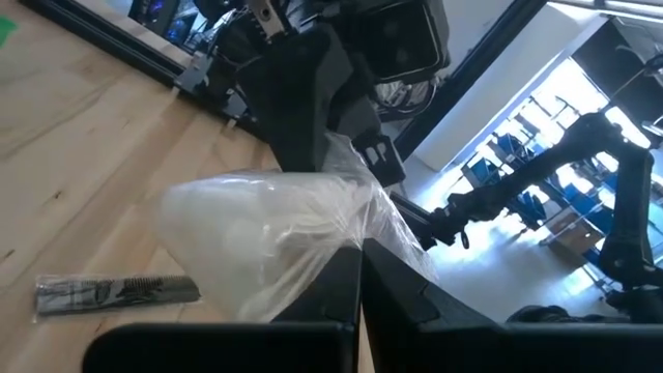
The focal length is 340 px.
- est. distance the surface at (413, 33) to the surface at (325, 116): 7.9 cm.
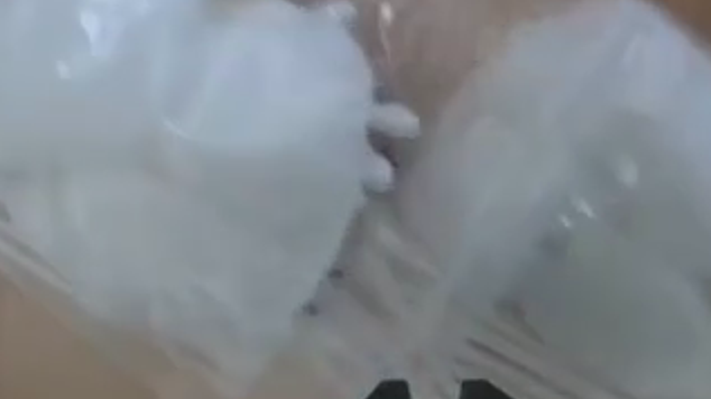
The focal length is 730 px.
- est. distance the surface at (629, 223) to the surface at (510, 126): 2.2 cm.
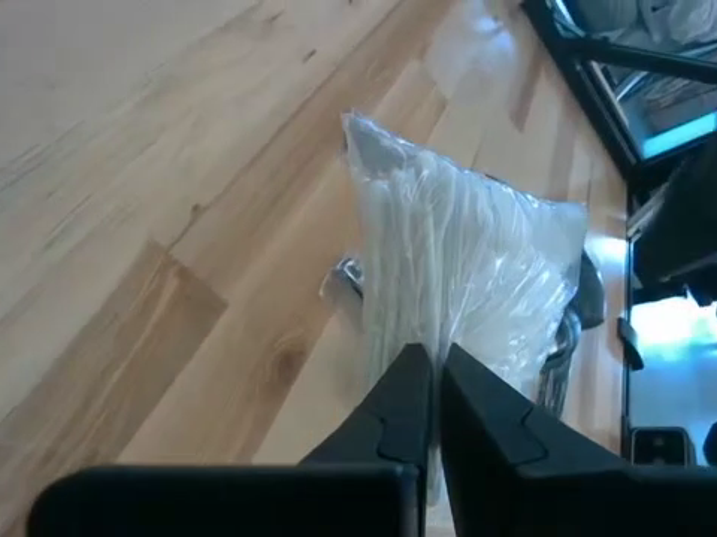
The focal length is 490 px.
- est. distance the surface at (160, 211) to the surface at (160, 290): 3.3 cm.
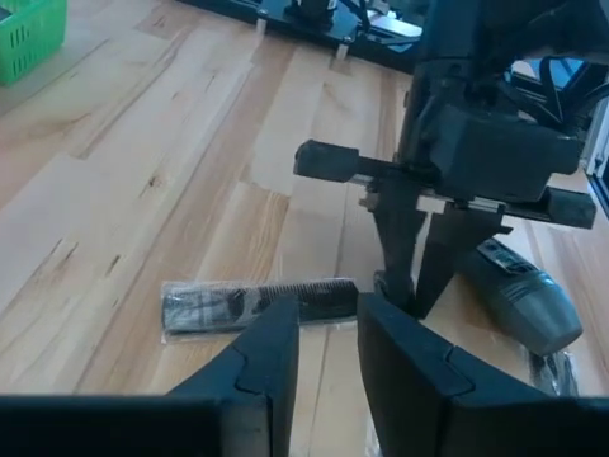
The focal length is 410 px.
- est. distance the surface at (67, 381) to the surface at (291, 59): 41.3 cm.
